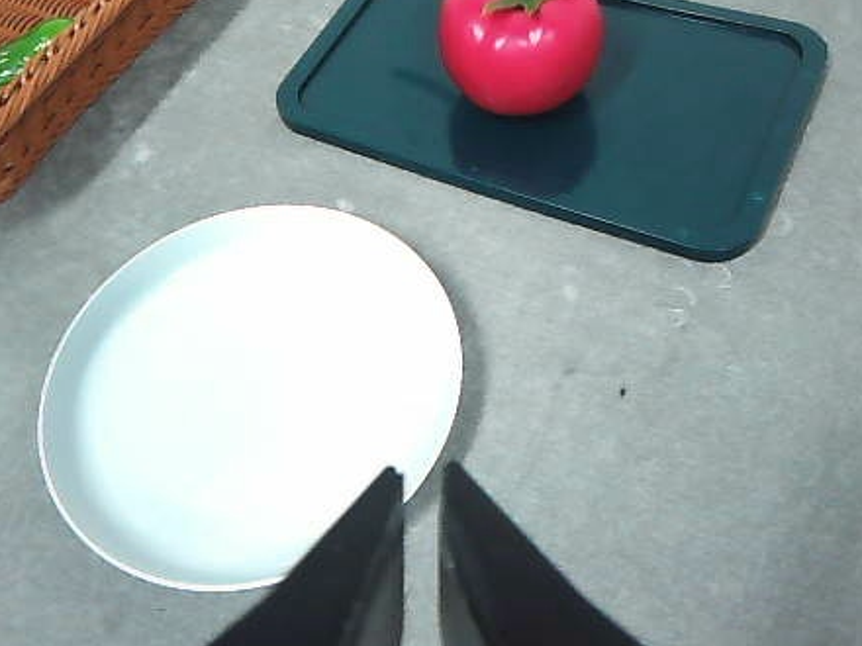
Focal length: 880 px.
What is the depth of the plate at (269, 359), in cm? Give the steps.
Actual span ~ 18.2 cm
Edge pixels: (61, 510), (431, 274)
Span in the image = sqrt((431 - 61)**2 + (510 - 274)**2) = 439 px
Depth = focal length * actual span / span in the image = 880 * 18.2 / 439 = 36.5 cm
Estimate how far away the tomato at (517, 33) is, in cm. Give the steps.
Actual span ~ 8.1 cm
Edge pixels: (439, 41), (603, 26)
Span in the image = sqrt((603 - 439)**2 + (41 - 26)**2) = 165 px
Depth = focal length * actual span / span in the image = 880 * 8.1 / 165 = 43.2 cm
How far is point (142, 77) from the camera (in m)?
0.52
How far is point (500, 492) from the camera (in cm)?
36.0
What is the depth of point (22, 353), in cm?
42.2
